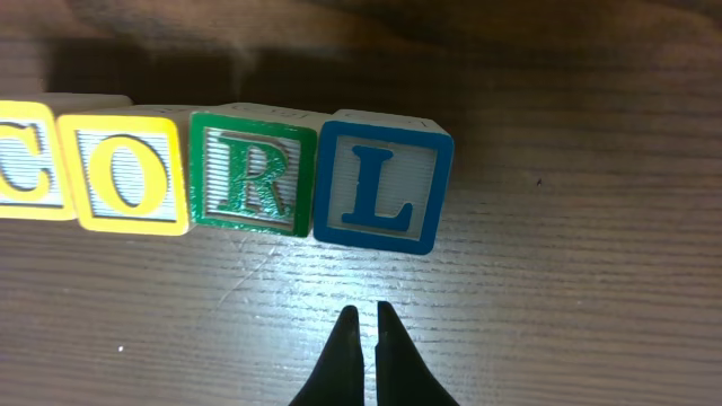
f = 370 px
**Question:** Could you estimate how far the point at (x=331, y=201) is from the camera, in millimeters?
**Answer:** Roughly 87 mm.

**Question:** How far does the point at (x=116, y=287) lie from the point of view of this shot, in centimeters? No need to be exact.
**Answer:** I'd say 14 cm.

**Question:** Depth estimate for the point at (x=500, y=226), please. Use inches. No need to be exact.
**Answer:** The depth is 5 in.

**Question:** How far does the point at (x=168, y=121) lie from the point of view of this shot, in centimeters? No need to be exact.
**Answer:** Approximately 8 cm.

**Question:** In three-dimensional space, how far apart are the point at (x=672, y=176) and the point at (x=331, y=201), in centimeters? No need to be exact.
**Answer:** Best guess: 10 cm.

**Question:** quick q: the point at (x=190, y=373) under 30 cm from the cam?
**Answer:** Yep.

